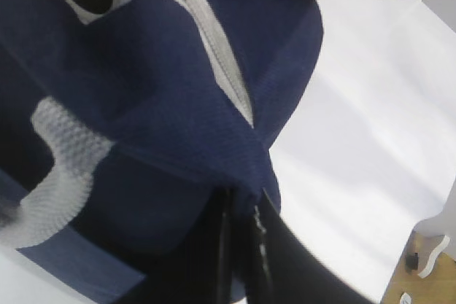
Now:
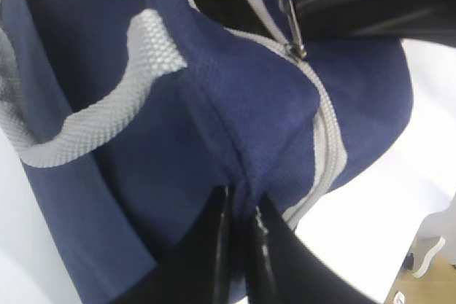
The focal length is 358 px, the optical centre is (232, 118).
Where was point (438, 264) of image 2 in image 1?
[443, 262]
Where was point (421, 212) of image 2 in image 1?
[409, 225]
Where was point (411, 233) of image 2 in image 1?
[399, 249]
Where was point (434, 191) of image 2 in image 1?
[423, 201]
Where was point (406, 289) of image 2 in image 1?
[413, 289]
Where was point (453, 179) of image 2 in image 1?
[443, 187]
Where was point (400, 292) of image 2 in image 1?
[406, 293]
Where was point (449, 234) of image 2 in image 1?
[453, 232]
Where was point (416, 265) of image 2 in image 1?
[421, 265]
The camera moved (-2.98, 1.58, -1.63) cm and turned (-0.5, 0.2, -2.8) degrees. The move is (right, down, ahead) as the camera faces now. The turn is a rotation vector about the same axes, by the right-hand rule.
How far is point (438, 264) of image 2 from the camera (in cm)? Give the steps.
Match in image 1: (443, 262)
Lens distortion: small
Corrected for the turn = (443, 262) rotated by (0.5, -0.2, 2.8) degrees = (433, 268)
Disparity in x = 433 - 438 = -5 px, too small to triangulate
Depth by eye: about 171.7 cm
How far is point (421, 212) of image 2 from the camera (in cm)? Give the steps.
Match in image 1: (409, 225)
Lens distortion: small
Corrected for the turn = (409, 225) rotated by (0.5, -0.2, 2.8) degrees = (402, 230)
Disparity in x = 402 - 421 = -19 px
Pixels from centre = 402 - 232 = 170 px
Depth = (focal length * move right - pixels from centre * move ahead) / disparity = (358 * (-2.98) - 170 * (-1.63)) / (-19) = (-1066.84 - (-277.1)) / (-19) = -789.74 / (-19) = 41.6 cm
